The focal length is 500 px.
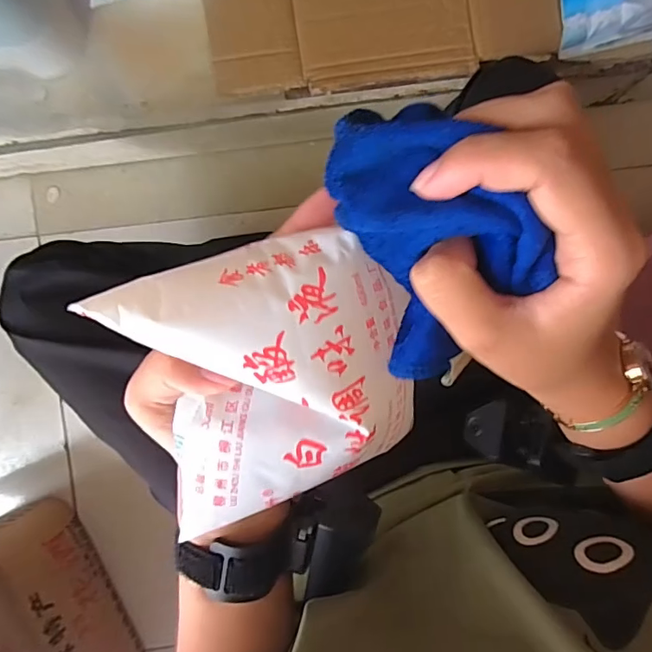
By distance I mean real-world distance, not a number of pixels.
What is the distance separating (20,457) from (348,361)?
2.445 ft

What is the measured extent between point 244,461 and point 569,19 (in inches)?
22.70

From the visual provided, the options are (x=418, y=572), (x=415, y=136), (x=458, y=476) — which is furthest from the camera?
(x=458, y=476)

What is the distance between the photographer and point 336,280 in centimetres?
18.1

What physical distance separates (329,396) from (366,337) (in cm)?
2.6

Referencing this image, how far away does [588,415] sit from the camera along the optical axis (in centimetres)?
20.3

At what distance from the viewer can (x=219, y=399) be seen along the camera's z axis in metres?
0.205

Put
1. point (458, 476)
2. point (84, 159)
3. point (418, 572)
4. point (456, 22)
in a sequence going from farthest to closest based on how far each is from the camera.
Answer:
point (84, 159) > point (456, 22) > point (458, 476) > point (418, 572)

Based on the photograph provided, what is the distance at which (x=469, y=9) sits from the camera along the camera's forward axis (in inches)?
20.94

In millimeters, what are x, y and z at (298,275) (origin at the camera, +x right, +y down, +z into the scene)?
(-9, -18, 178)

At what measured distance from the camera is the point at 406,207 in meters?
0.156

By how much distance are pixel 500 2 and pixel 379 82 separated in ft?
0.534

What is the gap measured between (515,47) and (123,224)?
575 mm

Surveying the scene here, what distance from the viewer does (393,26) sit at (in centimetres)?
54.8

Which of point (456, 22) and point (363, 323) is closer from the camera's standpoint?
point (363, 323)

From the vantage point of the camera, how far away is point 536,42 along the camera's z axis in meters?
0.524

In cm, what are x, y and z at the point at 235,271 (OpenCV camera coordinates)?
(-3.0, -1.9, 17.9)

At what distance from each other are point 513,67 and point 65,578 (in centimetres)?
79.2

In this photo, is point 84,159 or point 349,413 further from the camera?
point 84,159

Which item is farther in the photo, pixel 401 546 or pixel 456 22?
pixel 456 22

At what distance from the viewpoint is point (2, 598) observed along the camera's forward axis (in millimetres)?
569

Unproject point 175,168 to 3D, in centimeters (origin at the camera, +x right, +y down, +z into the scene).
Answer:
(-20.7, -22.4, 73.3)

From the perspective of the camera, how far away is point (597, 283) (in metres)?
0.146
